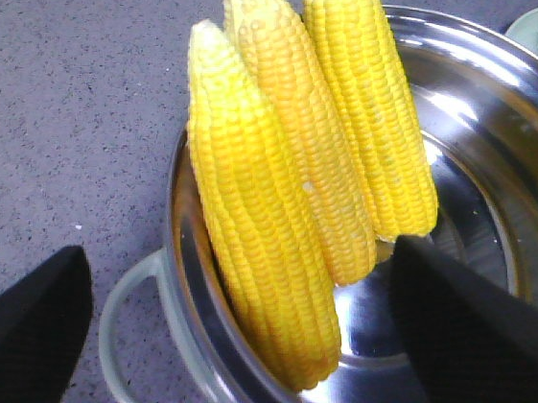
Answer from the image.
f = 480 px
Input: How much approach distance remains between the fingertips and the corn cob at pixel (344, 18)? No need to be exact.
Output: Approx. 0.14 meters.
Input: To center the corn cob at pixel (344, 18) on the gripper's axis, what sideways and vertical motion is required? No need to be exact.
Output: 0.05 meters right and 0.05 meters up.
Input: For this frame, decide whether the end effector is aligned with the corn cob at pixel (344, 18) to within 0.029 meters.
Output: No.
